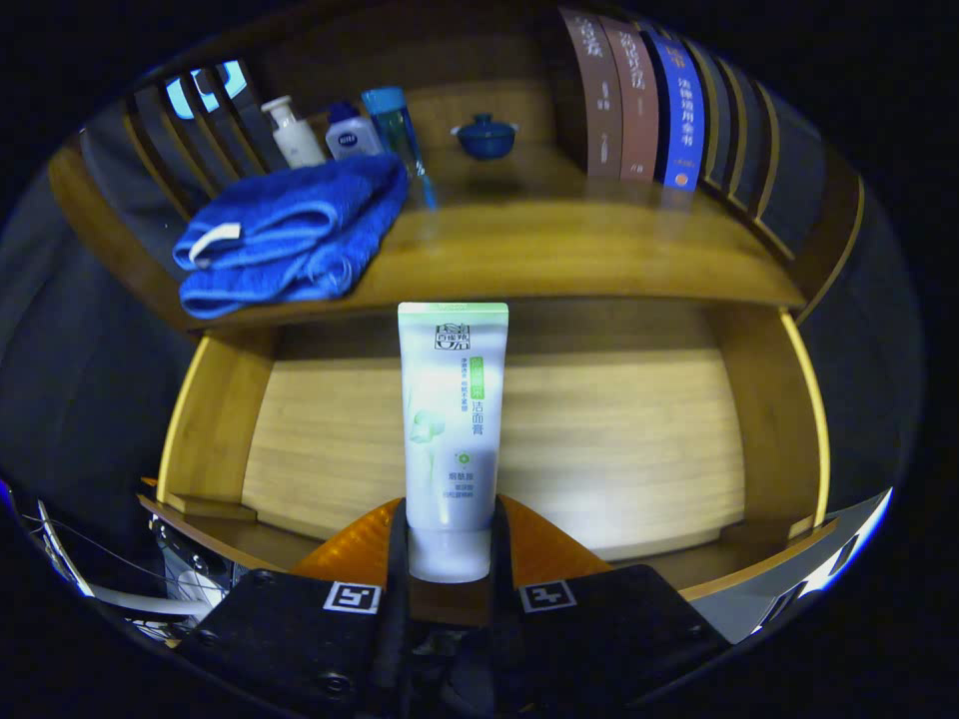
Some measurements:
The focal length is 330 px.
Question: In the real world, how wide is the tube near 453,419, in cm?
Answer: 3.4

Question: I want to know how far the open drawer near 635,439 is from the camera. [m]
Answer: 0.231

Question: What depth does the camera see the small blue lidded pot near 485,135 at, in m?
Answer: 0.242

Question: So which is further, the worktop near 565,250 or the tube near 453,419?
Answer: worktop

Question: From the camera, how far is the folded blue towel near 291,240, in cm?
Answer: 18.3

